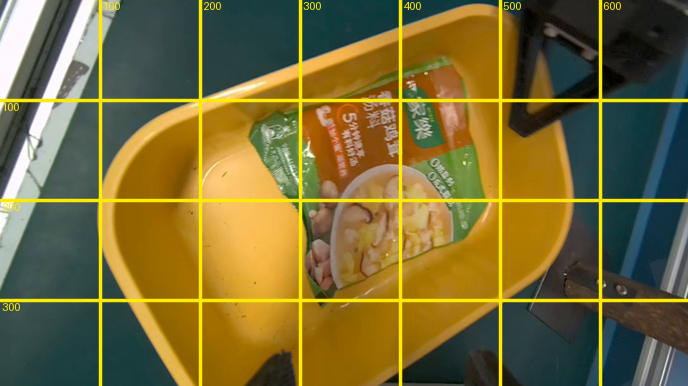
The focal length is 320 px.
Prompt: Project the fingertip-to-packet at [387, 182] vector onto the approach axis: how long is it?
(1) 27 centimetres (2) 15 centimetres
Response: 2

